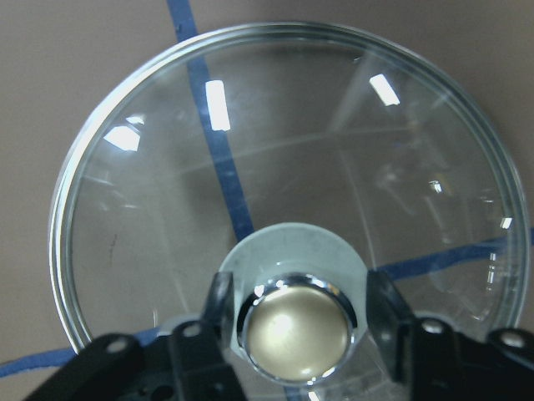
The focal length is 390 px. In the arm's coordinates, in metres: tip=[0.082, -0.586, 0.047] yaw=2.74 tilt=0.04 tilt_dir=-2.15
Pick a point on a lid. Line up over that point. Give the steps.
Lid: at (254, 127)
Spot straight below the gripper: (301, 294)
Gap right in the picture ≈ -0.020 m
Gap up in the picture ≈ 0.068 m
Picture right, in the arm's axes = (cos(yaw), sin(yaw)) = (cos(2.74), sin(2.74)) = (-0.920, 0.391)
Picture up, in the arm's axes = (-sin(yaw), cos(yaw)) = (-0.391, -0.920)
Move = gap right × picture right + gap up × picture up = -0.020 × (-0.920, 0.391) + 0.068 × (-0.391, -0.920) = (-0.008, -0.070) m
Goal = tip + move = (0.082, -0.586) + (-0.008, -0.070) = (0.074, -0.656) m
Length of the move = √((-0.008)² + (-0.070)²) = 0.070 m
Already lined up (within 0.02 m)? 0.070 ≥ 0.02, so no
